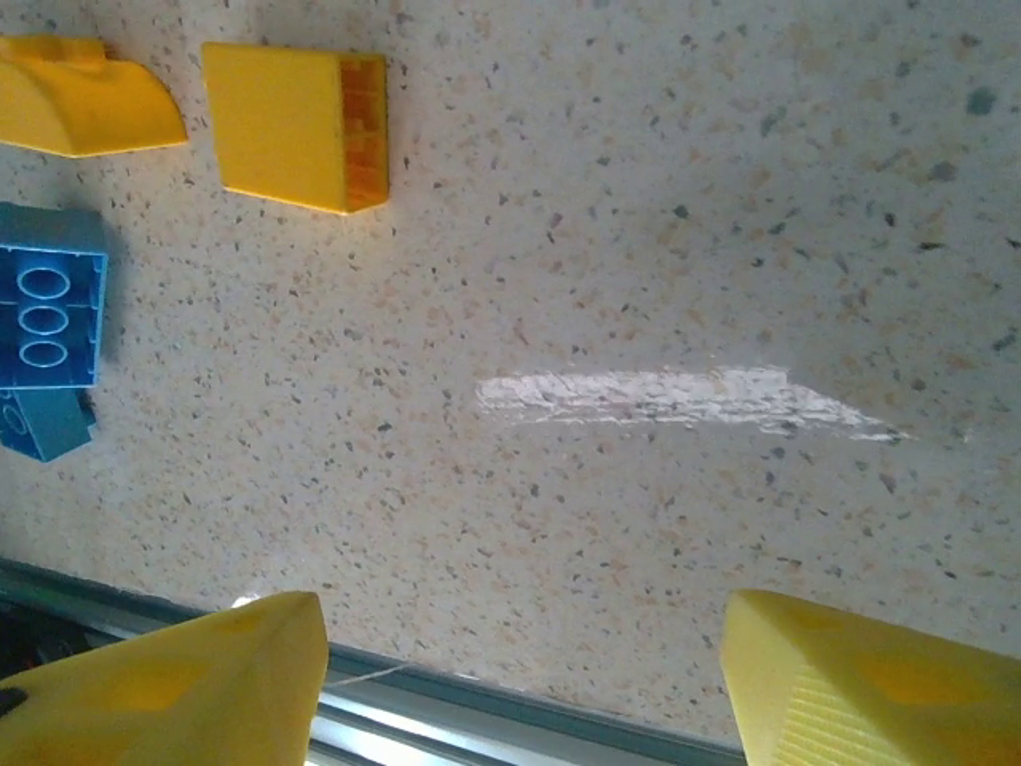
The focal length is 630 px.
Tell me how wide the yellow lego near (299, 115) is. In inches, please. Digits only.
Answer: 1.6
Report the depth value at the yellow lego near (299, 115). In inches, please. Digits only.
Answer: 5.1
